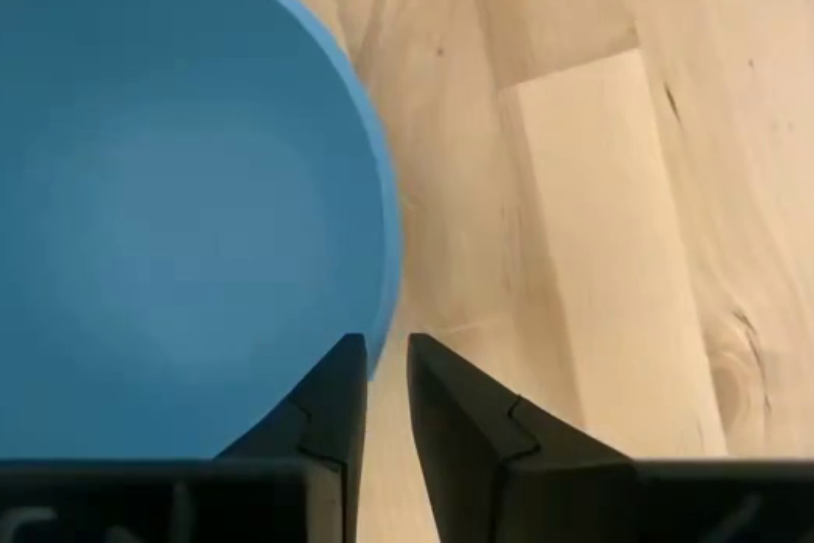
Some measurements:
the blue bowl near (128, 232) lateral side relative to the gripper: Left
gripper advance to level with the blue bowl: 7.2 centimetres
